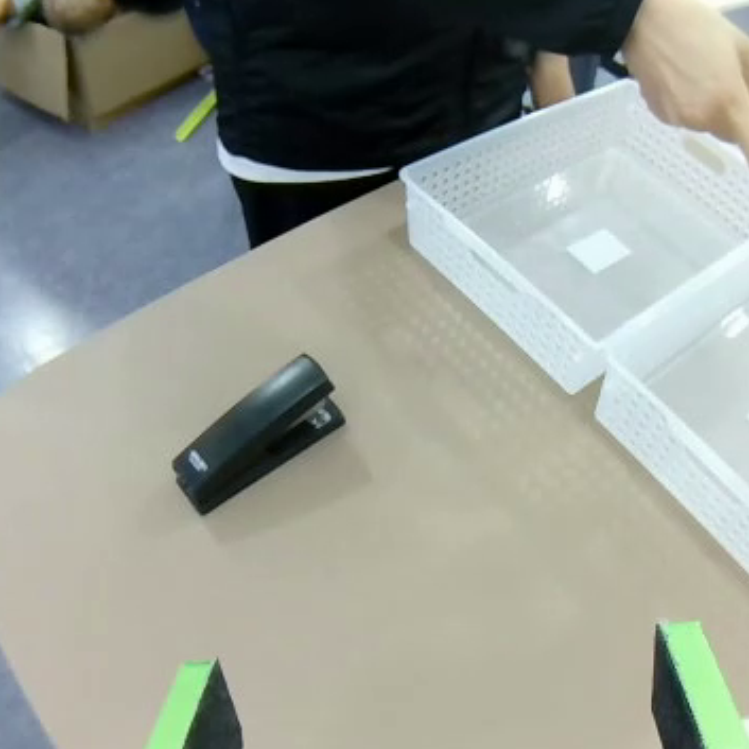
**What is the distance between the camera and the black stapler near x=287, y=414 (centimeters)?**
47.8 cm

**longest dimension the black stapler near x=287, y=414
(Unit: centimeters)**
11.5 cm

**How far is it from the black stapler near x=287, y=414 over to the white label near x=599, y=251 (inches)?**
12.9 in

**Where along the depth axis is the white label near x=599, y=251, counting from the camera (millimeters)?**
636 mm

